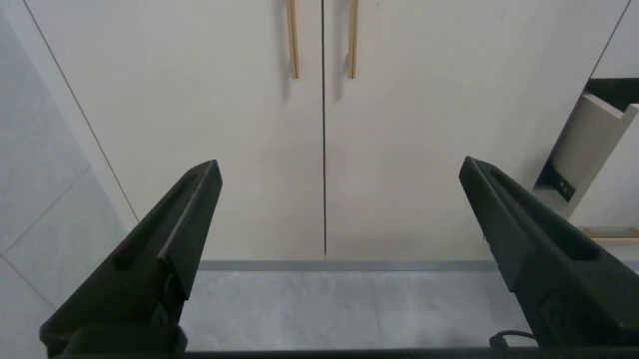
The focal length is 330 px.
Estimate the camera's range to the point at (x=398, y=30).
The depth of the point at (x=398, y=30) is 44.4 centimeters.
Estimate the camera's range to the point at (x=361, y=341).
The depth of the point at (x=361, y=341) is 72.7 centimeters.
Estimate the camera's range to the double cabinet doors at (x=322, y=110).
The depth of the double cabinet doors at (x=322, y=110) is 52.4 centimeters.
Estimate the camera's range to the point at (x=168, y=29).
The depth of the point at (x=168, y=29) is 44.9 centimeters.
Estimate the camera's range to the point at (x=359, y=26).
The depth of the point at (x=359, y=26) is 44.2 centimeters.
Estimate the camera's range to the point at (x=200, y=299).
The depth of the point at (x=200, y=299) is 80.3 centimeters.
